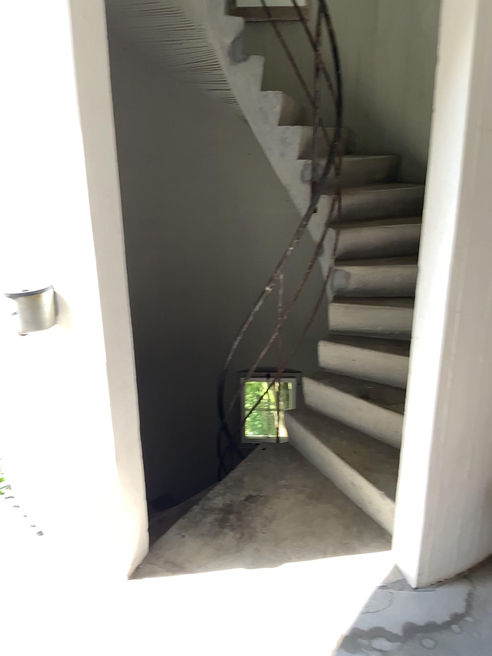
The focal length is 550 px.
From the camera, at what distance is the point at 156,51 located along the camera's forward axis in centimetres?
359

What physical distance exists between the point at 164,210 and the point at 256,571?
9.13ft

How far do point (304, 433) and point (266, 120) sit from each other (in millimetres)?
1816

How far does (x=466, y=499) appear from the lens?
2.03m

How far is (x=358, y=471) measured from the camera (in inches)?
95.9

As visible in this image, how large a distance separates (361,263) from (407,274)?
0.27m

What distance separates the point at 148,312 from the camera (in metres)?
4.28

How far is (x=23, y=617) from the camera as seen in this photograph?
1899mm

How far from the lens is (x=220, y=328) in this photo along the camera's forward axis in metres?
4.62

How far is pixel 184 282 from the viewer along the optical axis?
4.37 m

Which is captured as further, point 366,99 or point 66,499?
point 366,99

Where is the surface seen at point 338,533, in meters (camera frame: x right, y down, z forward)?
(0.40, 0.91, 2.34)

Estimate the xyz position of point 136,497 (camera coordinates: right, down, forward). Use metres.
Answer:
(-0.41, 0.67, 2.06)

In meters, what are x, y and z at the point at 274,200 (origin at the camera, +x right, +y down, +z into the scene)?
(0.24, -0.98, 4.41)

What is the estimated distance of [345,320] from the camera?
10.0 ft

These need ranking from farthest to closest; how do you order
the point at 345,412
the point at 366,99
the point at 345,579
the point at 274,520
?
the point at 366,99
the point at 345,412
the point at 274,520
the point at 345,579

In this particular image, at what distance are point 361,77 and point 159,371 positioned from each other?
2.69 meters

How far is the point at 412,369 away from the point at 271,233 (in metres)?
2.76

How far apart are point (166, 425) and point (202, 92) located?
8.56 feet

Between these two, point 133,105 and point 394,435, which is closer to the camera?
point 394,435

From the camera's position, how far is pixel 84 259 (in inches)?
67.6

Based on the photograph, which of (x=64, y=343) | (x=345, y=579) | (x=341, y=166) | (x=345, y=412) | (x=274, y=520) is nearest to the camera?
(x=64, y=343)

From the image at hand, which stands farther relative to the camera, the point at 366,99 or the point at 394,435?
the point at 366,99
